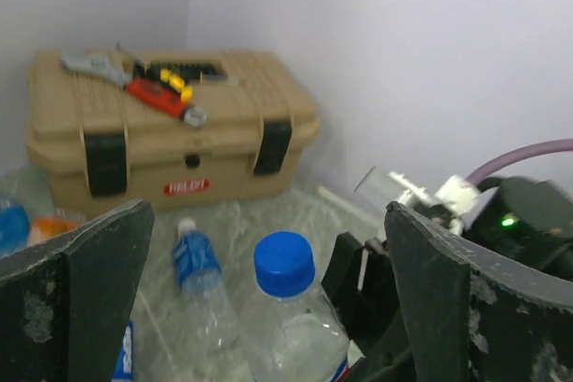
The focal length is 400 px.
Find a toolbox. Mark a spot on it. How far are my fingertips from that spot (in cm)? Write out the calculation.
Where the fingertips would meet: pixel (267, 208), depth ≈ 14.9 cm
Toolbox: pixel (118, 153), depth ≈ 55.1 cm
Forward = object depth - fingertip depth = 55.1 - 14.9 = 40.2 cm
Right of the fingertips ≈ -22.1 cm
Down from the fingertips ≈ -2.8 cm
Straight-line distance = sqrt(forward^2 + right^2 + down^2) = sqrt(40.2^2 + (-22.1)^2 + (-2.8)^2) = 46.0 cm
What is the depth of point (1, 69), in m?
0.619
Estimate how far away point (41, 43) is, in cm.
65.2
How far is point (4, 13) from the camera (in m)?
0.584
